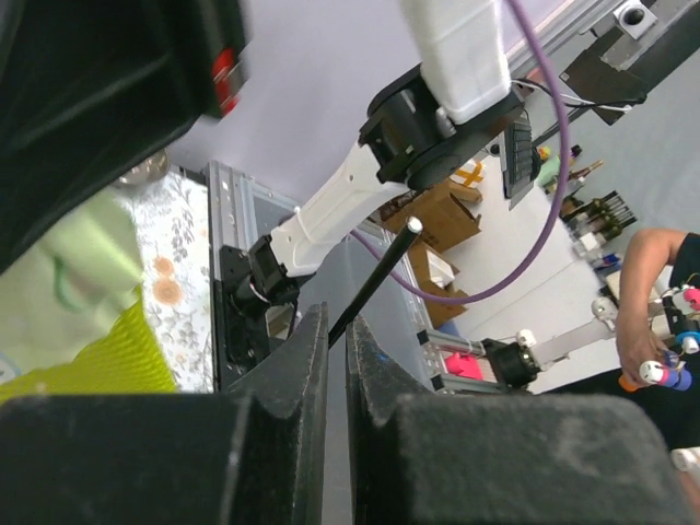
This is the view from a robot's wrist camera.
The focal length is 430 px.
Q: Quick one: depth of point 100,106?
A: The depth is 11.8 cm.
Q: depth of point 41,121
A: It's roughly 10.7 cm from the lens.
Q: How far is point 469,323 away from point 667,123?
A: Best guess: 154.4 cm.
Q: How far does point 667,123 lie from the point of view of this shot?
A: About 232.4 cm from the camera.
Q: Is it point 469,323 or point 359,60 that's closer to the camera?
A: The closer one is point 359,60.
